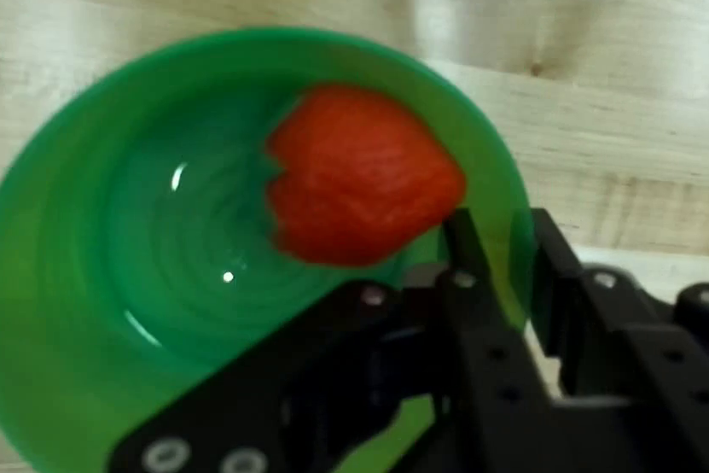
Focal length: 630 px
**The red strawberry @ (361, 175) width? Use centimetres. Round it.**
approx. 4 cm

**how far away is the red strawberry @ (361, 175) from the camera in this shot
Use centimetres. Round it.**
approx. 14 cm

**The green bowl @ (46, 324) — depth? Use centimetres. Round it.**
approx. 15 cm

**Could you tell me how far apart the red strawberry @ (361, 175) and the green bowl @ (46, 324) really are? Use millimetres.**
approx. 81 mm

